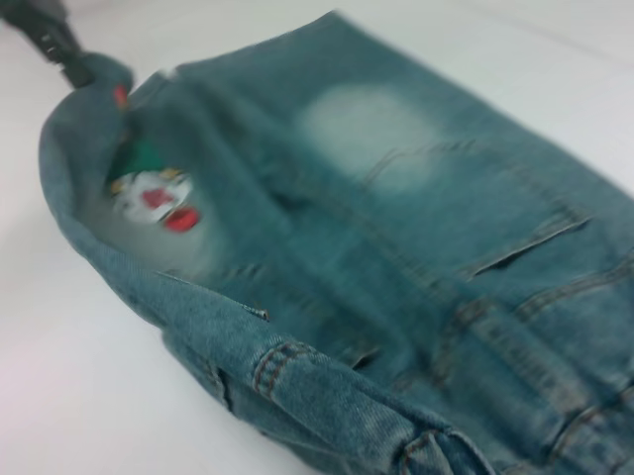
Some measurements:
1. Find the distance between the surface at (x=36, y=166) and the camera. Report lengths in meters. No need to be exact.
0.54 m
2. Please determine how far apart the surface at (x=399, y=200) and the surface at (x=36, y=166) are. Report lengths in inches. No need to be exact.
13 in
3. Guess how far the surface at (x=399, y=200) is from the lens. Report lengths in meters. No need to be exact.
0.42 m
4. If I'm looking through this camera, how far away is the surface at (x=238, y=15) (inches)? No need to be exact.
28 in
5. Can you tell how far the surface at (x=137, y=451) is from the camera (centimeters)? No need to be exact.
31 cm
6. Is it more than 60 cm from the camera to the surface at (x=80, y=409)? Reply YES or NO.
NO
